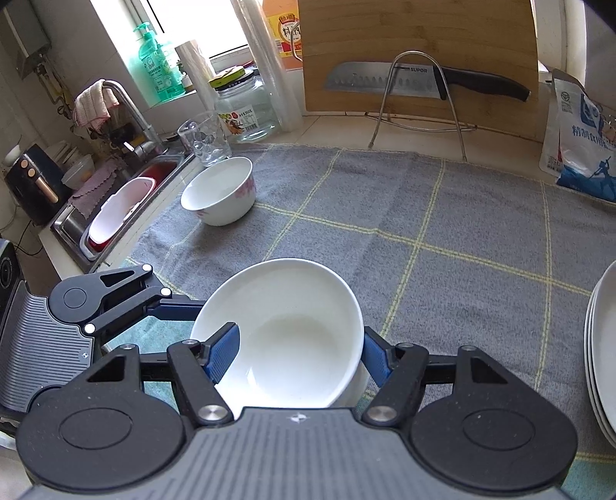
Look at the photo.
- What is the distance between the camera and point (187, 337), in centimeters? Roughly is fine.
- Roughly 29 cm.
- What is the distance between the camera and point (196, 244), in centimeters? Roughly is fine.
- Roughly 37 cm.
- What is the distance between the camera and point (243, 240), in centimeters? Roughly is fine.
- Roughly 35 cm.
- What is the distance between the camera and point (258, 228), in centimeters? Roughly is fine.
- Roughly 35 cm.
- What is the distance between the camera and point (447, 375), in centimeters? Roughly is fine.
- Roughly 8 cm.
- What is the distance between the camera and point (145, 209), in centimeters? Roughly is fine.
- Roughly 51 cm.
